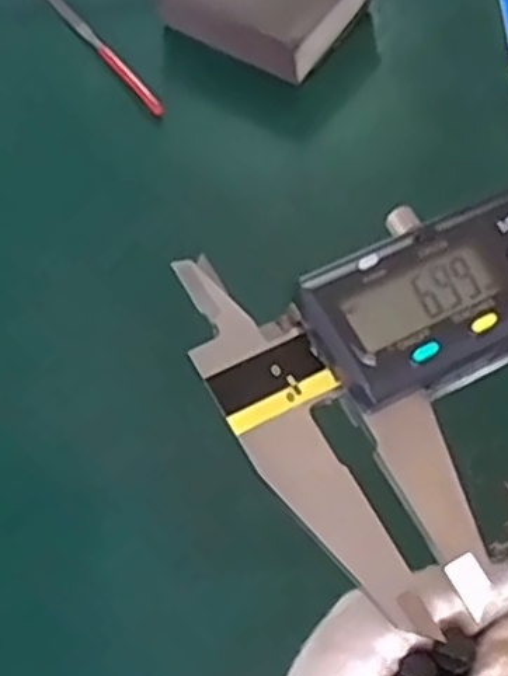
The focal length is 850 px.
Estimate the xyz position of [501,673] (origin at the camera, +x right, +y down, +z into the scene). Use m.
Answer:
(0.047, 0.063, 0.150)

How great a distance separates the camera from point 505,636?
0.154 m

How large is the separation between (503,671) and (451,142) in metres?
0.360

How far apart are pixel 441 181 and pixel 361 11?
11.1 centimetres

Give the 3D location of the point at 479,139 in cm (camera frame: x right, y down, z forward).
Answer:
(11.8, -9.9, 46.4)

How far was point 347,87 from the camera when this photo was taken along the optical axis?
48.9 cm

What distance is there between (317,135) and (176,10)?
10.6cm

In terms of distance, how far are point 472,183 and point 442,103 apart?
0.046m

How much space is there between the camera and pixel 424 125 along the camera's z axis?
1.554 ft

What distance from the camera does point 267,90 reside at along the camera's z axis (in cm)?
49.5

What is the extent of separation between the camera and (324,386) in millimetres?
166

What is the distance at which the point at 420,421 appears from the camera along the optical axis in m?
0.165

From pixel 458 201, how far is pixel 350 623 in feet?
1.147

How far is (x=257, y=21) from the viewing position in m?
0.486

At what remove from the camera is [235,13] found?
0.491m

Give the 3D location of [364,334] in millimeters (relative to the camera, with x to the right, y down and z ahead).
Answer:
(21, 0, 164)

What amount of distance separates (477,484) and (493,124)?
209 millimetres

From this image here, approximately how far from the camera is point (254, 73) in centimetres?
50.2
